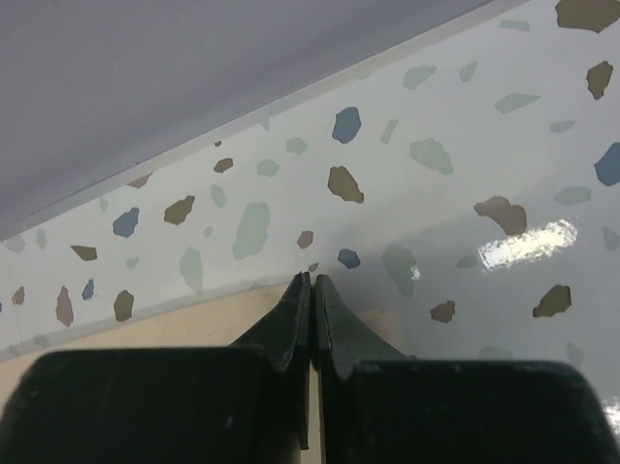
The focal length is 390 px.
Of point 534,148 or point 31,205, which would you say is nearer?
point 534,148

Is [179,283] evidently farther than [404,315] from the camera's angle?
Yes

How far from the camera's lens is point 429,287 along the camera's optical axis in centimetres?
15.0

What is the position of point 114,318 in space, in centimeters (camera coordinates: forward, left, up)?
(19.5, 9.9, -4.4)

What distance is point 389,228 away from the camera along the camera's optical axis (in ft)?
0.512

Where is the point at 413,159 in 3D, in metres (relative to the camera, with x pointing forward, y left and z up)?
(0.155, -0.042, 0.029)

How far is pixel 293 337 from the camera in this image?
8.6cm

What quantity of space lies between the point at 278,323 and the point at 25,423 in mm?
67

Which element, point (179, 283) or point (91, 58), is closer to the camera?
point (91, 58)

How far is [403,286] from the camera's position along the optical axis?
0.153 meters

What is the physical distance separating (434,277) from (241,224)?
0.087 m

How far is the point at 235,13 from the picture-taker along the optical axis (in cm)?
13.4

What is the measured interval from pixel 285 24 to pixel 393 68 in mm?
48

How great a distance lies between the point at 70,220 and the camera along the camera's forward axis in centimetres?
20.8

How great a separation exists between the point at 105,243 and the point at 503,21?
208 mm

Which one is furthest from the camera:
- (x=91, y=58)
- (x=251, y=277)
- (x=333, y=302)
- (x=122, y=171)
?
(x=122, y=171)

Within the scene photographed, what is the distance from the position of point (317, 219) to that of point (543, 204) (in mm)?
87

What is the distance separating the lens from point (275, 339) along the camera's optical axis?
8.5 cm

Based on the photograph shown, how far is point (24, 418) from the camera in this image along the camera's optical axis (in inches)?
1.21

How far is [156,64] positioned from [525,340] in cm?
17.3

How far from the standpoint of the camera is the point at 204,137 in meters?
0.186

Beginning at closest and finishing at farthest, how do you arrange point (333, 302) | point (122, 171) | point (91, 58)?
point (333, 302) → point (91, 58) → point (122, 171)

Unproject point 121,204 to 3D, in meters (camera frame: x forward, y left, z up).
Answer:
(0.198, 0.097, 0.014)
